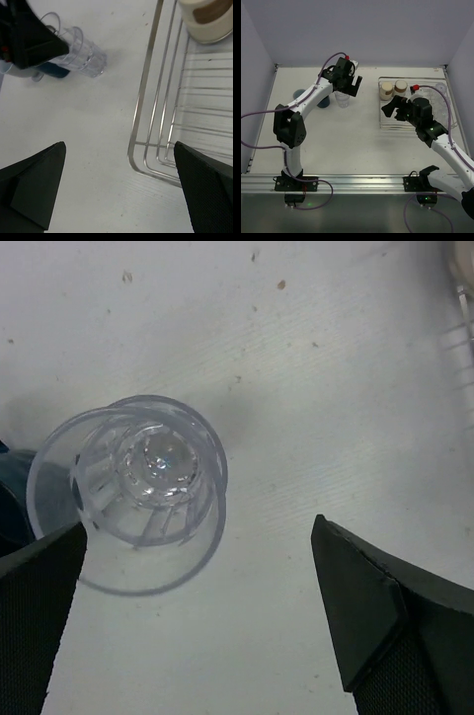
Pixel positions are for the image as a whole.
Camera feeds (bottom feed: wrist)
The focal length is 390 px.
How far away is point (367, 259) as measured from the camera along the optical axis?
0.260 m

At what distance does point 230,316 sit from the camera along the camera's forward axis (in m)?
0.267

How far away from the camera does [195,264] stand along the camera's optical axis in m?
0.260

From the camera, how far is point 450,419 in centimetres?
28.2

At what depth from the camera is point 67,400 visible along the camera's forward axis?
27.9 centimetres

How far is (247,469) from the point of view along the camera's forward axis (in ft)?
0.952

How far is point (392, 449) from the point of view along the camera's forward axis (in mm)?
287

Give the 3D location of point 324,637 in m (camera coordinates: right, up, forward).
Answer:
(0.072, -0.132, 0.320)

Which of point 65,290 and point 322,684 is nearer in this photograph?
point 65,290

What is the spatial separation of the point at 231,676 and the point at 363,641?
0.865 feet

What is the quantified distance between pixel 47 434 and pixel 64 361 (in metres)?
0.056

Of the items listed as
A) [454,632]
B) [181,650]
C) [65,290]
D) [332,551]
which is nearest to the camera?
[454,632]

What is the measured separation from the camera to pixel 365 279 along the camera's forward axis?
263 millimetres

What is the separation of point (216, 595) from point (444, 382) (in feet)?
0.765

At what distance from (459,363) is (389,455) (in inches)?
3.09

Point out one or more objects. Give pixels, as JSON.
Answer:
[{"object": "clear glass tumbler", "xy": [150, 478]}]

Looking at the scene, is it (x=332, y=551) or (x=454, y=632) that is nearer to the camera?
(x=454, y=632)

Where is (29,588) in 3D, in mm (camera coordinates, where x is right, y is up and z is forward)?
(-57, -30, 102)
